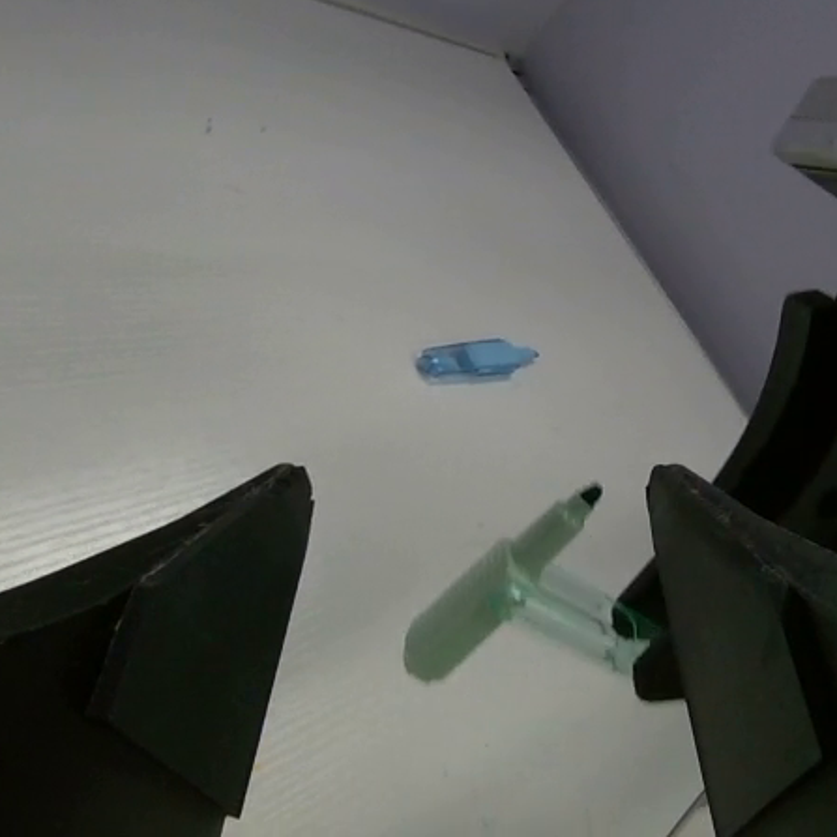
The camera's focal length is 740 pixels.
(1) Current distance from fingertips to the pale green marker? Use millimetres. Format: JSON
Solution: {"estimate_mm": 69}
